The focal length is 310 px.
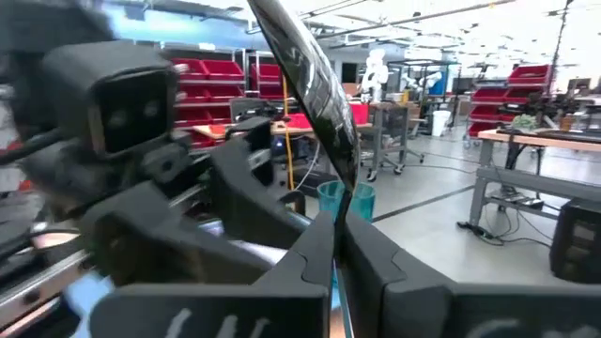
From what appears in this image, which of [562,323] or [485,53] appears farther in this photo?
[485,53]

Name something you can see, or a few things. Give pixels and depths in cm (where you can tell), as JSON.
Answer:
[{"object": "handle", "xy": [344, 206]}, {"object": "dark metal bowl", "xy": [315, 84], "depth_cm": 7.5}]

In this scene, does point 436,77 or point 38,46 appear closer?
point 38,46

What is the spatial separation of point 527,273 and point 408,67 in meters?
4.28

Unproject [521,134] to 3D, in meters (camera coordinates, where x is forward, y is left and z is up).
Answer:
(1.999, -1.474, 0.238)

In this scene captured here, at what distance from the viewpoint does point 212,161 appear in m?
0.17

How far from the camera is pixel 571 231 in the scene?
1740 mm

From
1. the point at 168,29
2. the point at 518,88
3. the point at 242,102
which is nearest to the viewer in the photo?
the point at 242,102

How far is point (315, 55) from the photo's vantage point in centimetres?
7.6

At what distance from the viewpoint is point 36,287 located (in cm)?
11.7

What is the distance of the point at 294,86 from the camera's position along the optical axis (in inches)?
2.83

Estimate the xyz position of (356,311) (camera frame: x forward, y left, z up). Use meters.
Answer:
(0.075, -0.014, -0.035)

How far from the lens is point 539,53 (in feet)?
16.02

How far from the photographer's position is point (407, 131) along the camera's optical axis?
3780 millimetres

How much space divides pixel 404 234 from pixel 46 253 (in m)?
2.41

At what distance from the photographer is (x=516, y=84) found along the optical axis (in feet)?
12.02

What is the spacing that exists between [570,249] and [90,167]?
237.6 centimetres

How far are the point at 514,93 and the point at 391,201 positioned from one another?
2276mm
